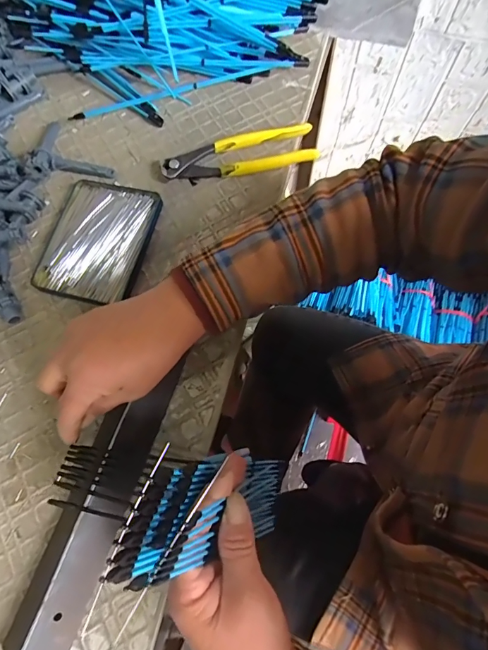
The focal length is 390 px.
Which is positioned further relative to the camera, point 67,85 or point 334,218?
point 67,85

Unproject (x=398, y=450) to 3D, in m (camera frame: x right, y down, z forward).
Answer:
(0.171, 0.138, 0.435)

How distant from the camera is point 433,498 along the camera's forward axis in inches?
10.60

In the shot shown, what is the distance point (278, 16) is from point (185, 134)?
16.4 cm

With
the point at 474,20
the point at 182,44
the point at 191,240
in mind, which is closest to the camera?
the point at 191,240

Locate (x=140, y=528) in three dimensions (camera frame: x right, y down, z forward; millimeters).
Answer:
(-55, 109, 212)

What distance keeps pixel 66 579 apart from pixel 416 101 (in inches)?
34.08

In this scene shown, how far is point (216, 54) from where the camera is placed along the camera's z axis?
1.456ft

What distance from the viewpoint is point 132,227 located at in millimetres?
404

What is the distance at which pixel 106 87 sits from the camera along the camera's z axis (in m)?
0.469

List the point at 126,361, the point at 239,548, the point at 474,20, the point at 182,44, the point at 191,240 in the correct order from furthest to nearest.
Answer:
the point at 474,20, the point at 182,44, the point at 191,240, the point at 126,361, the point at 239,548

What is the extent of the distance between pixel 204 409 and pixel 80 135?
0.345 metres

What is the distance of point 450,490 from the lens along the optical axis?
24.9 cm

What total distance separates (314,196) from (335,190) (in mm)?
16

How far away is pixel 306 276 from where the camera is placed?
0.290m

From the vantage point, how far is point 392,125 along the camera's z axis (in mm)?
791

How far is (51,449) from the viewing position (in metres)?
0.335

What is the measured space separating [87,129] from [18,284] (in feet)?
0.657

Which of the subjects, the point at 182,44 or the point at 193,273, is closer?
the point at 193,273

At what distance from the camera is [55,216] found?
417 mm

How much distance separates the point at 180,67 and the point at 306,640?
0.708 metres

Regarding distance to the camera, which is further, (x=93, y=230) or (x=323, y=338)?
(x=323, y=338)

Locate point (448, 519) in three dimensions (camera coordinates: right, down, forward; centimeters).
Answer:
(12.7, 12.1, 24.4)
